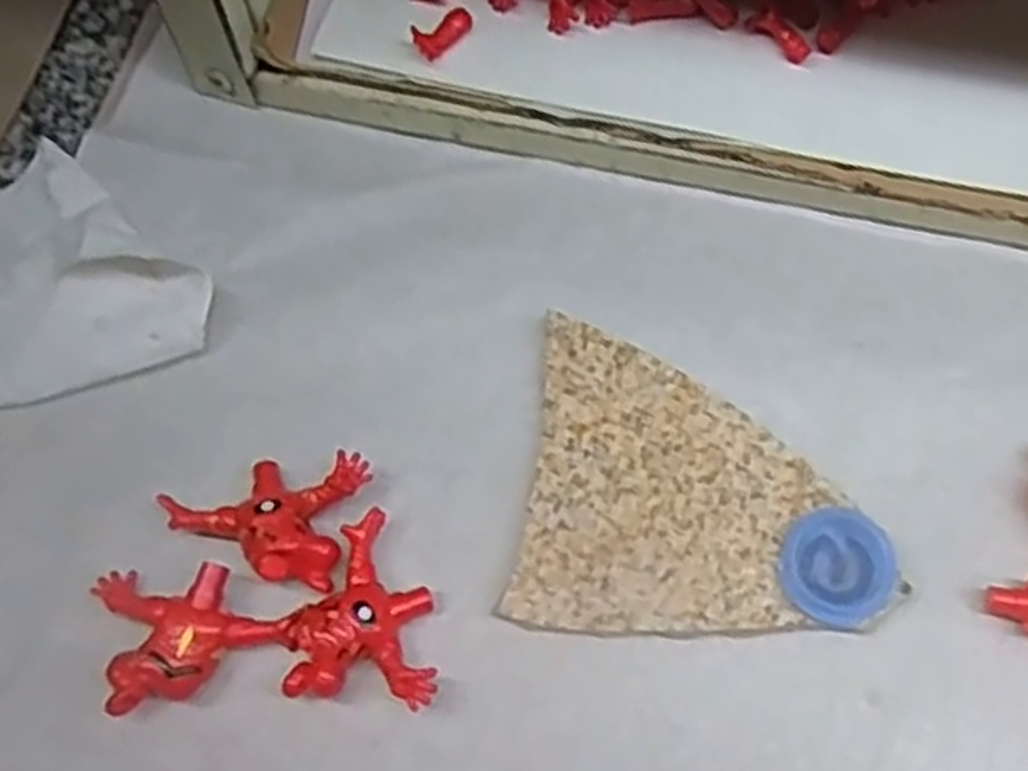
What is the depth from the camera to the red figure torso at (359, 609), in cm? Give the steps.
Edges: (378, 508), (287, 695)
True span across the view ≈ 5.1 cm
Apparent span = √((378 − 287)² + (695 − 508)²) = 208 px
Focal length ≈ 1040 px
Depth = focal length × true span / apparent span = 1040 × 5.1 / 208 = 25.5 cm
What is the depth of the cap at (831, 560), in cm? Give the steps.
Edges: (838, 505), (838, 630)
True span across the view ≈ 3.2 cm
Apparent span = 630 − 505 = 125 px
Depth = focal length × true span / apparent span = 1040 × 3.2 / 125 = 26.6 cm
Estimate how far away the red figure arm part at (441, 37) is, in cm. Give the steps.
Edges: (414, 46), (472, 18)
True span across the view ≈ 1.9 cm
Apparent span = √((472 − 414)² + (46 − 18)²) = 64 px
Depth = focal length × true span / apparent span = 1040 × 1.9 / 64 = 30.9 cm
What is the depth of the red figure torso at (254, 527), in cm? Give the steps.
Edges: (159, 495), (352, 495)
True span across the view ≈ 4.9 cm
Apparent span = 352 − 159 = 193 px
Depth = focal length × true span / apparent span = 1040 × 4.9 / 193 = 26.4 cm
